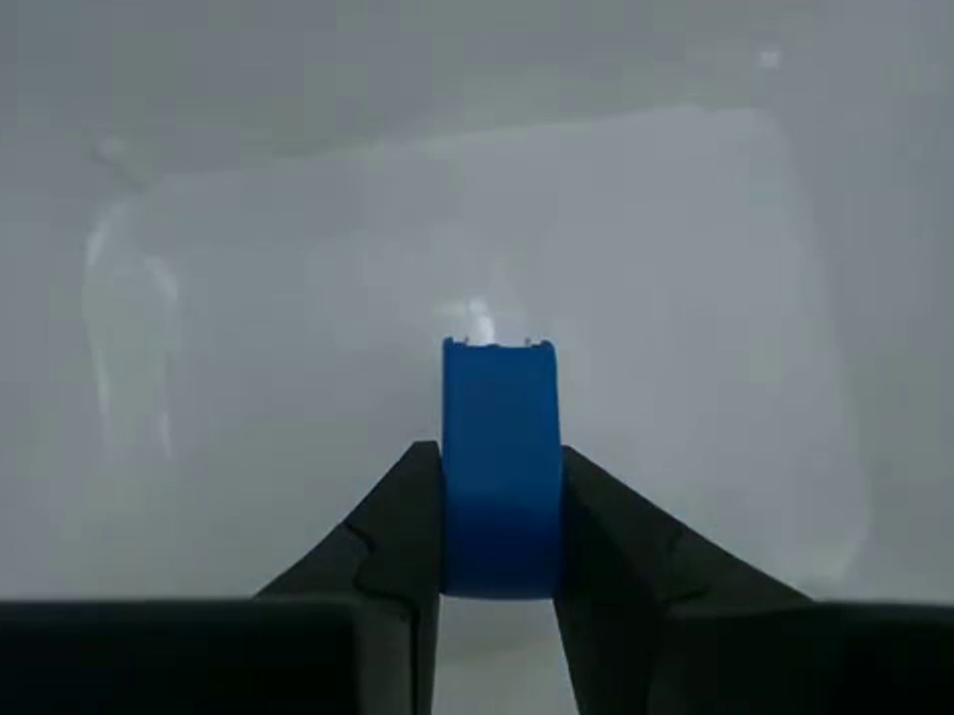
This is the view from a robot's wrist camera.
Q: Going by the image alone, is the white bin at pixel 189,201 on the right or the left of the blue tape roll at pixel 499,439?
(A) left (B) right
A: (A)
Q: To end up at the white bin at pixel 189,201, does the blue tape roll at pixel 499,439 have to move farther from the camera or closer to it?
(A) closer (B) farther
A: (B)
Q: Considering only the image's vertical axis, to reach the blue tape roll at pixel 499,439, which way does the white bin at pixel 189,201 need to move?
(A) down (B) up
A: (A)
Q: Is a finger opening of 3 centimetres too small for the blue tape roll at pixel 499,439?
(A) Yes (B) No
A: (B)
